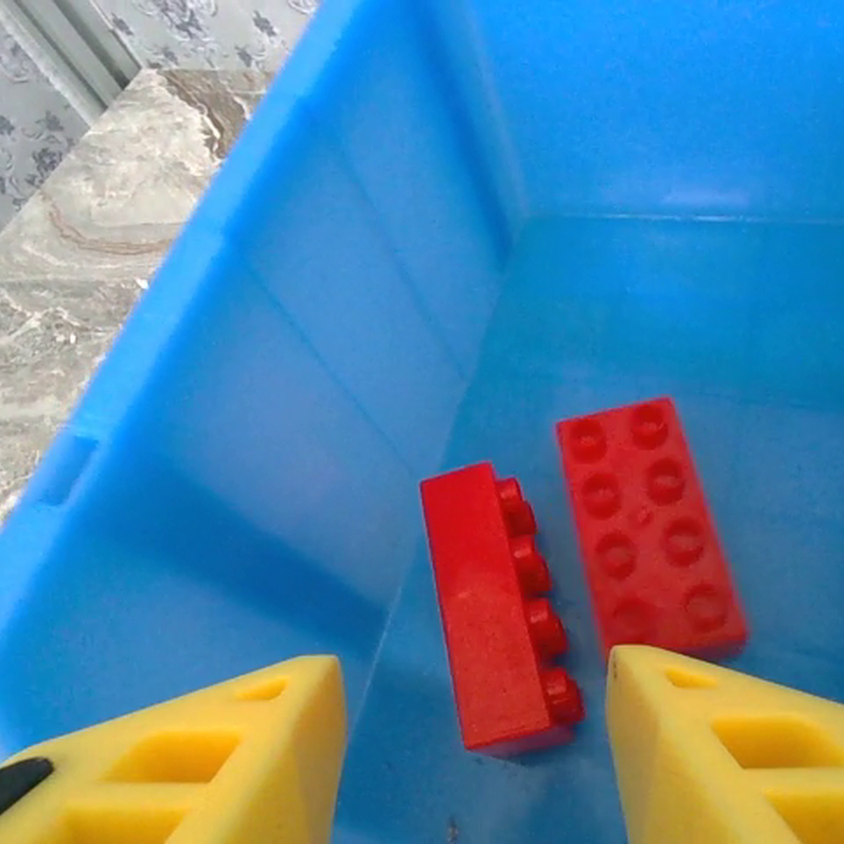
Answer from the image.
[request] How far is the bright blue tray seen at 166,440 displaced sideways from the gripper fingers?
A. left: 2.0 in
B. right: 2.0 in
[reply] A.
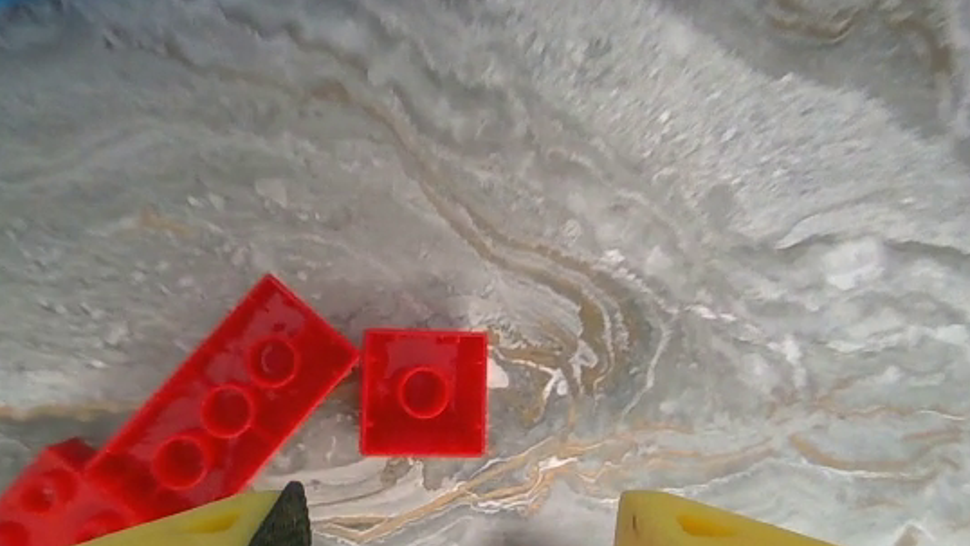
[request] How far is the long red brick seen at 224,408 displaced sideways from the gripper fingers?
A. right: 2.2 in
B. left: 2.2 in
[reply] B.
